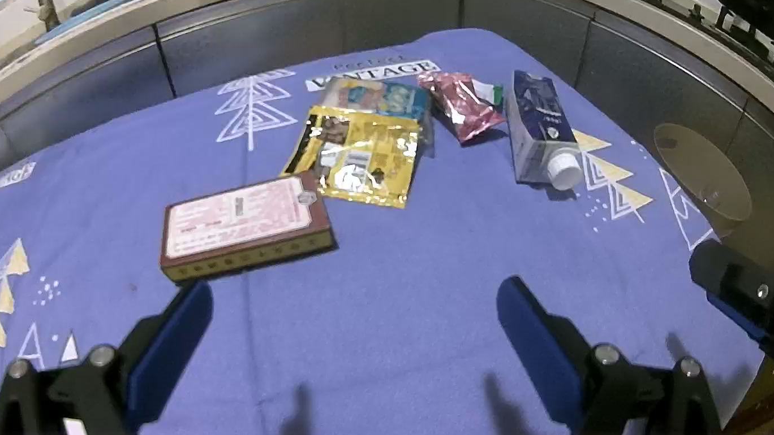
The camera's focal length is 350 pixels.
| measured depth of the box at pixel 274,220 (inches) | 9 |
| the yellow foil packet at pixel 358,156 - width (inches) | 4 |
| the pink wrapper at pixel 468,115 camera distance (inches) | 12 |
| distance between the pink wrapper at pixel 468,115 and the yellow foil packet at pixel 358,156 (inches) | 5 |
